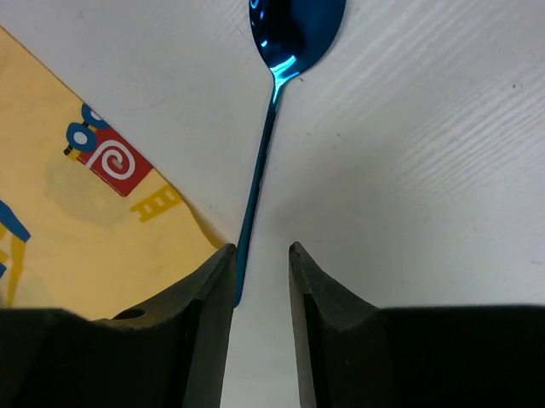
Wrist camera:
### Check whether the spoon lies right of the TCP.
Yes

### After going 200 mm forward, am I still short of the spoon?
No

